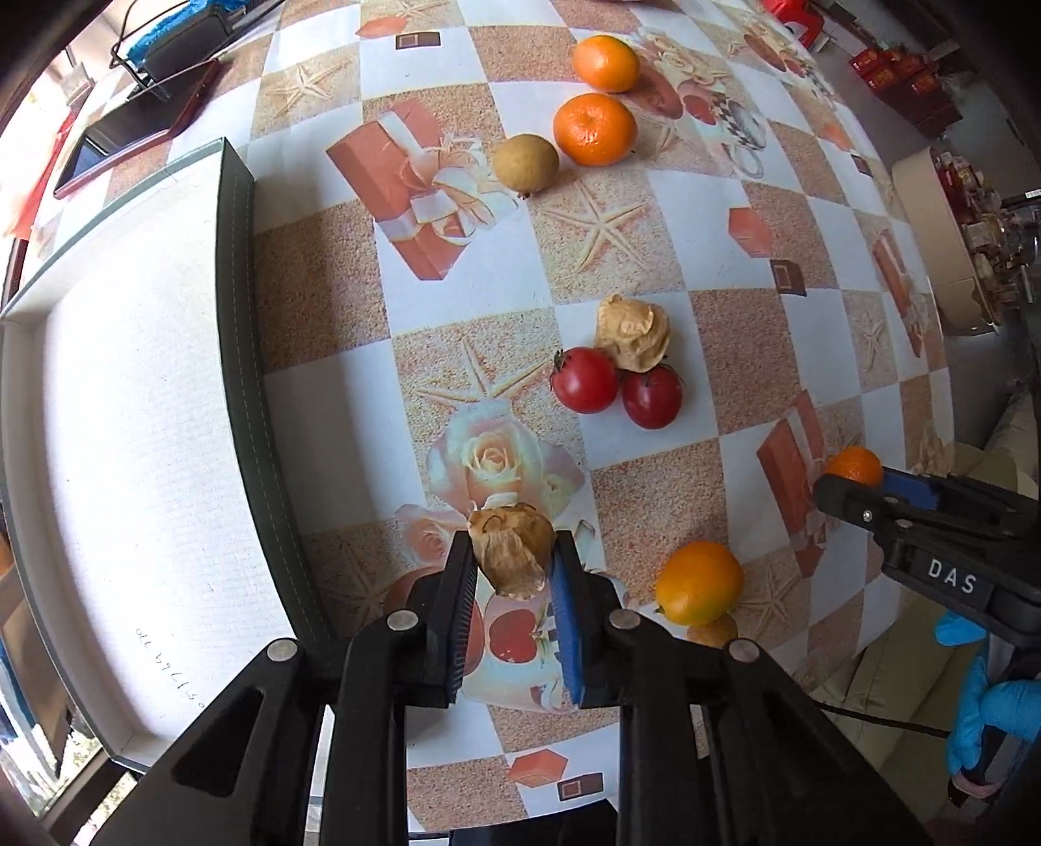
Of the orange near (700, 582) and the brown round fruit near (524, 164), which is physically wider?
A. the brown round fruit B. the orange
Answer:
B
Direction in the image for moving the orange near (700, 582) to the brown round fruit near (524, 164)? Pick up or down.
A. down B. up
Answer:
B
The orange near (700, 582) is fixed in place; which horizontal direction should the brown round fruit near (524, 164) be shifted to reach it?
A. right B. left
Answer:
A
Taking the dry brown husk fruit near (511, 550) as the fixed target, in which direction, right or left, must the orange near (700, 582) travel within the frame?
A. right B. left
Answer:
B
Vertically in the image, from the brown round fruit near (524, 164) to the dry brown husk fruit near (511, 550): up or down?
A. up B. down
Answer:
B
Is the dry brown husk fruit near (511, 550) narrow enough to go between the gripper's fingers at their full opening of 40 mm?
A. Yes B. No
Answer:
A
